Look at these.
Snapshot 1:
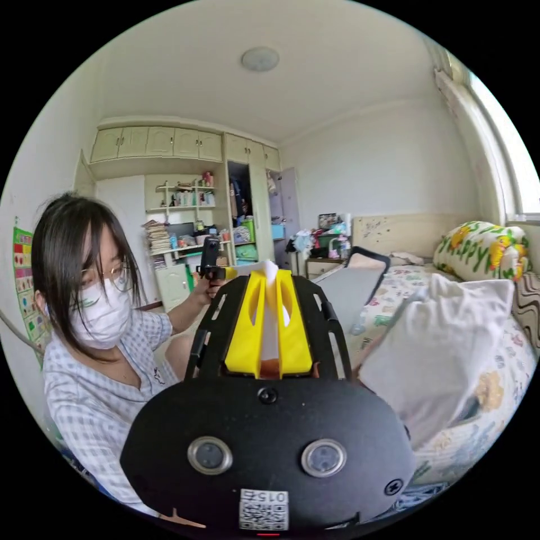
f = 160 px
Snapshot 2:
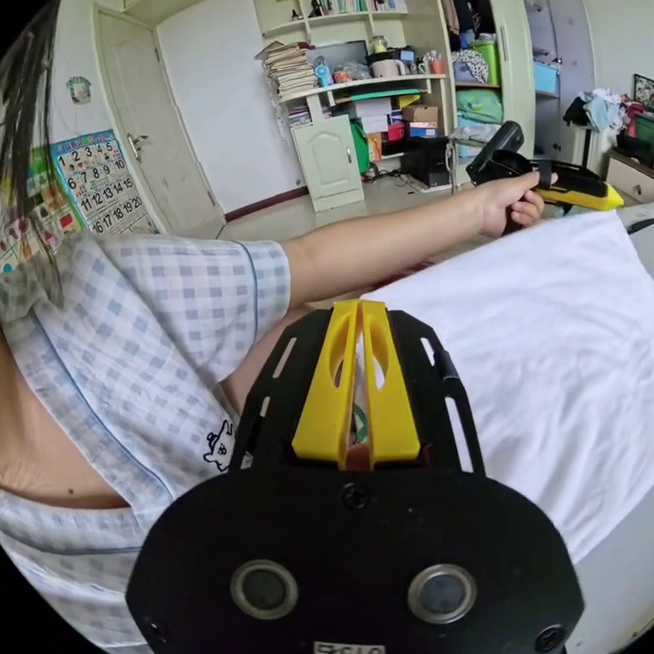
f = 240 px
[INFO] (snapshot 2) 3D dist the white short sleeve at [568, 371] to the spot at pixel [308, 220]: 1.9 m
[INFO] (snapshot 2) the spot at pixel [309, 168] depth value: 1.6 m
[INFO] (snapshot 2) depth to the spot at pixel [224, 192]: 2.2 m
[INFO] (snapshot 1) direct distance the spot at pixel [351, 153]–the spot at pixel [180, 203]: 3.0 m
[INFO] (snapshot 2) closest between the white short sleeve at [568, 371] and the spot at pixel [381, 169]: The white short sleeve at [568, 371]
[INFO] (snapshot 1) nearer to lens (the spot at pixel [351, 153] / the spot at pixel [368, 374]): The spot at pixel [368, 374]
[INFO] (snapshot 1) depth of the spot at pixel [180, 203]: 2.3 m
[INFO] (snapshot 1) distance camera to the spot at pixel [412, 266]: 1.4 m
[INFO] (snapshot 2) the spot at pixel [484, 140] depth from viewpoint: 0.8 m
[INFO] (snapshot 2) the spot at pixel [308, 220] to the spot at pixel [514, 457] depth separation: 1.7 m
